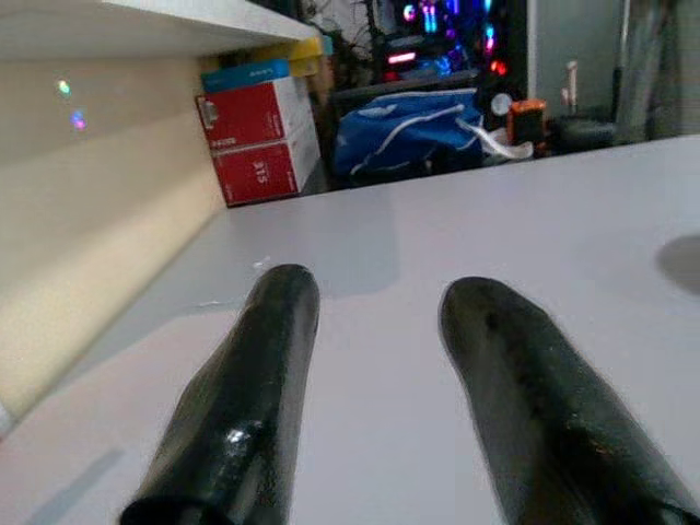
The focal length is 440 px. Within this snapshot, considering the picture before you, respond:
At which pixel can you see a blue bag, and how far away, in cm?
[421,124], 82.8 cm

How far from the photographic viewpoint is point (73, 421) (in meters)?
0.350

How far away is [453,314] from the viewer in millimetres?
92

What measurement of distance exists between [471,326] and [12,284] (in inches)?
17.79

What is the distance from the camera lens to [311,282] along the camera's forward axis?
0.098 meters

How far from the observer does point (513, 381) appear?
0.067 metres

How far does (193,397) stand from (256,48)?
98.0 cm

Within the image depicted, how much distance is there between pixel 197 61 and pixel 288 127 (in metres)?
0.213

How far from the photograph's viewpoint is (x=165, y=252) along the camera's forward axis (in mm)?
651

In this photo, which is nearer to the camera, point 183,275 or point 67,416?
point 67,416

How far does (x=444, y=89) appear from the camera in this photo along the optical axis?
3.568 feet

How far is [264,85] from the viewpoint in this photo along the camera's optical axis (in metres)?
0.797

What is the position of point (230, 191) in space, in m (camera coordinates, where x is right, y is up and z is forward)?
(-0.236, 0.129, 0.871)

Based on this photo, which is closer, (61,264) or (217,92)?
(61,264)

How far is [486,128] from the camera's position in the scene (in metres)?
1.066

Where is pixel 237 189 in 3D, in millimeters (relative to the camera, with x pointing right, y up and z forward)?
(-220, 133, 868)

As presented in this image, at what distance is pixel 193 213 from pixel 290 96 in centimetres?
32.9

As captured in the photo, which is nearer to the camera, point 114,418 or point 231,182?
point 114,418
